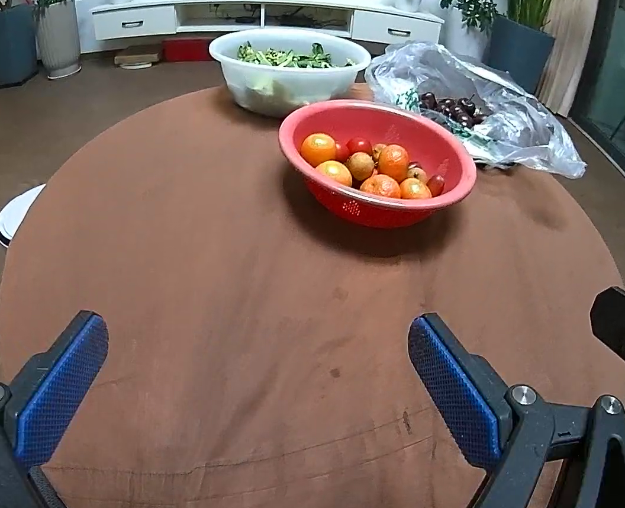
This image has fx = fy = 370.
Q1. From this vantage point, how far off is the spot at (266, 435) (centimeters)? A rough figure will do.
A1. 20 centimeters

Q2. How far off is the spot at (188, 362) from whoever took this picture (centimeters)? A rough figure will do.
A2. 22 centimeters

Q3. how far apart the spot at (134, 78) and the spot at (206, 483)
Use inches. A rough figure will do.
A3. 84 inches

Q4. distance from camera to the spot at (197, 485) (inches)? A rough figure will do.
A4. 7 inches

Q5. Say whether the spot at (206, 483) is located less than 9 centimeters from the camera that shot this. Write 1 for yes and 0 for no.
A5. 0

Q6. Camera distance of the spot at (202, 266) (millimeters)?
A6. 280 millimeters

